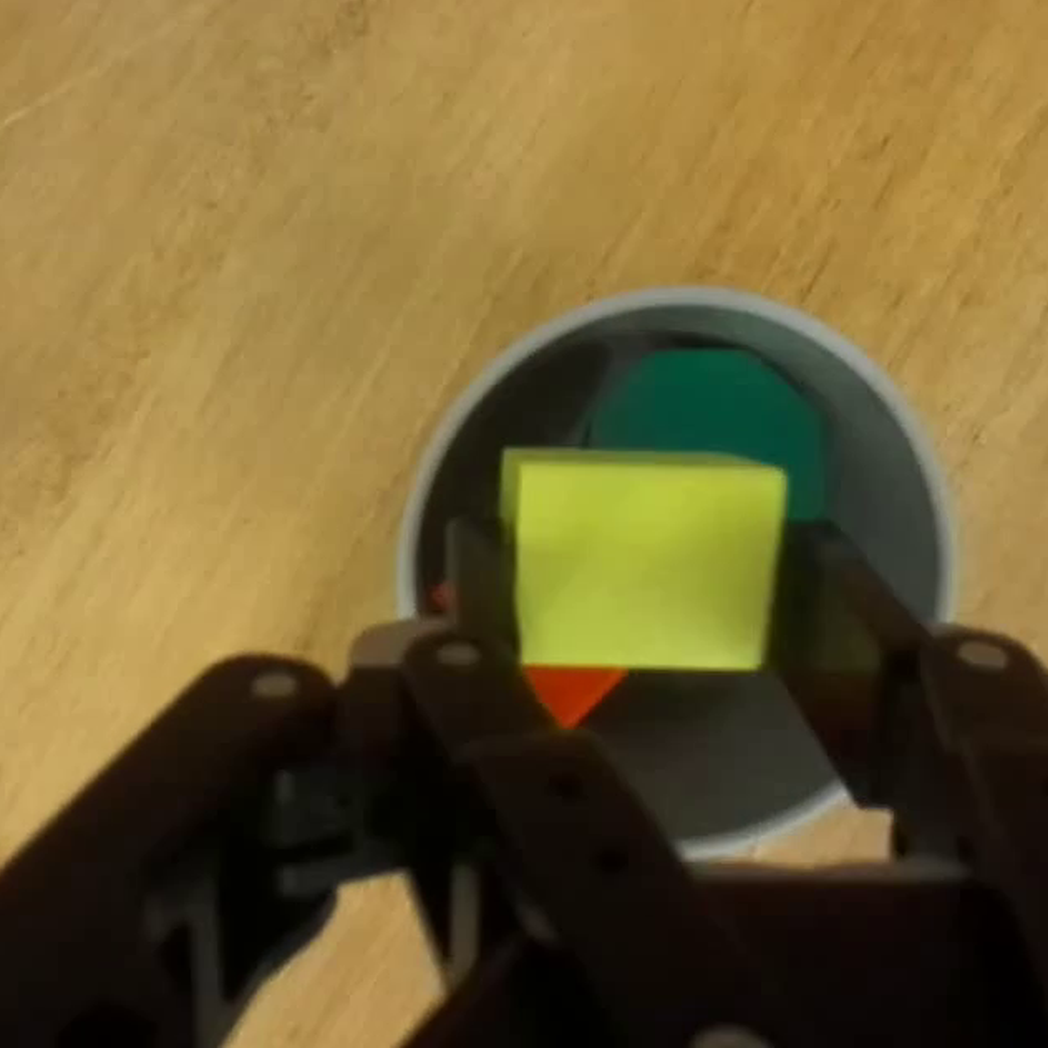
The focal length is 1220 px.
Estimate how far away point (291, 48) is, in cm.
23.2
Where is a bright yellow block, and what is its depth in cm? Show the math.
Pixel: (649, 531)
Edge pixels: (638, 667), (644, 453)
Apparent span = sqrt((644 - 638)^2 + (667 - 453)^2) = 214 px
Real span ≈ 2.9 cm
Distance from the camera = focal length * real span / apparent span = 1220 * 2.9 / 214 = 16.5 cm
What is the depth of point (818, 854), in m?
0.25
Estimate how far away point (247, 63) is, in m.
0.23
